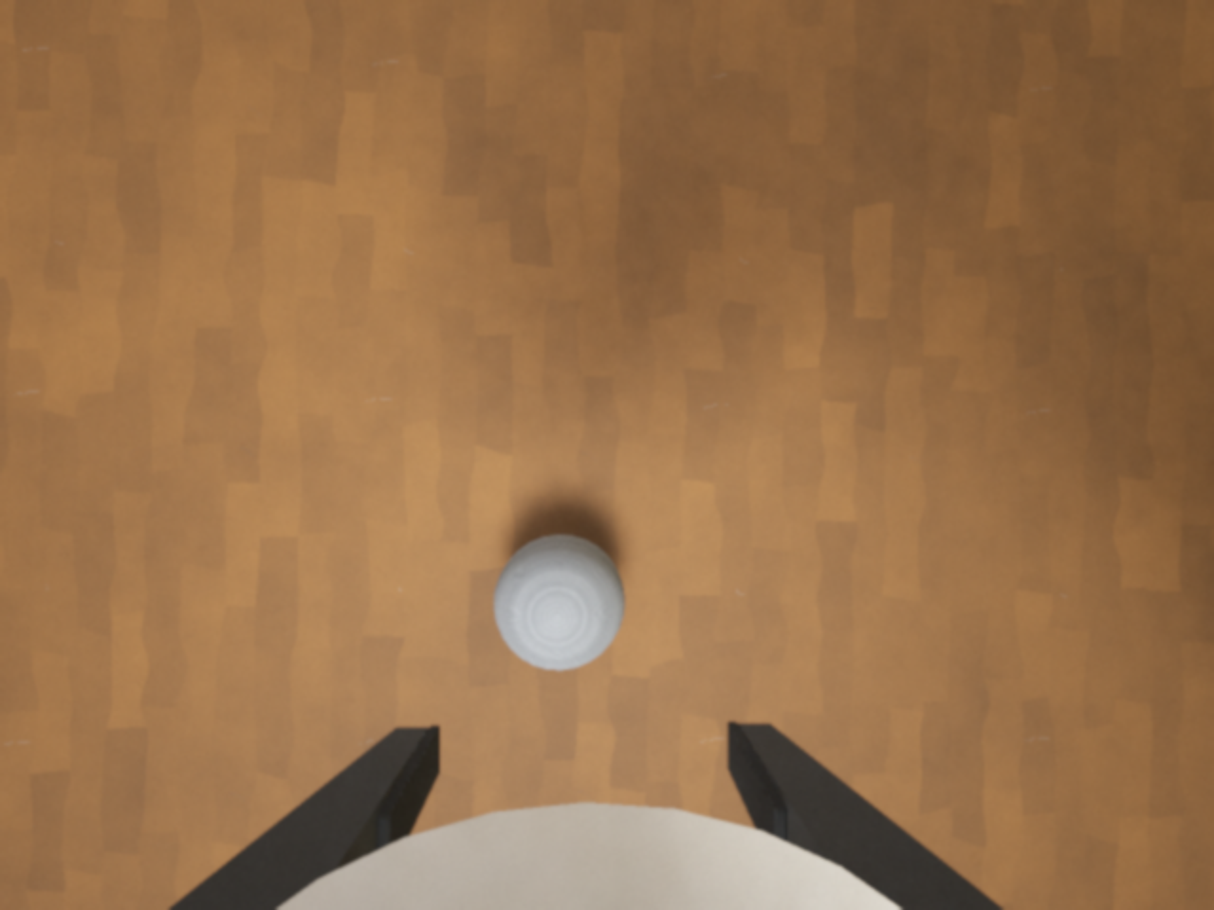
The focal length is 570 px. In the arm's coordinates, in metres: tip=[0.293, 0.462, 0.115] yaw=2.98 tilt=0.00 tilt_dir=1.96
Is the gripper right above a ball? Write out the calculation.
Ball: pixel (558, 601)
Going straight down, the gripper lands at: (585, 598)
Error right in the picture ≈ -0.013 m
Error up in the picture ≈ -0.001 m
Picture right, in the arm's axes = (cos(yaw), sin(yaw)) = (cos(2.98), sin(2.98)) = (-0.987, 0.161)
Picture up, in the arm's axes = (-sin(yaw), cos(yaw)) = (-0.161, -0.987)
Move = error right * picture right + error up * picture up = -0.013 * (-0.987, 0.161) + (-0.001) * (-0.161, -0.987) = (0.013, -0.001) m
Goal = tip + move = (0.293, 0.462) + (0.013, -0.001) = (0.306, 0.461) m
Distance to move = sqrt(0.013^2 + (-0.001)^2) = 0.013 m
Lined up (within 0.02 m)? 0.013 < 0.02, so yes
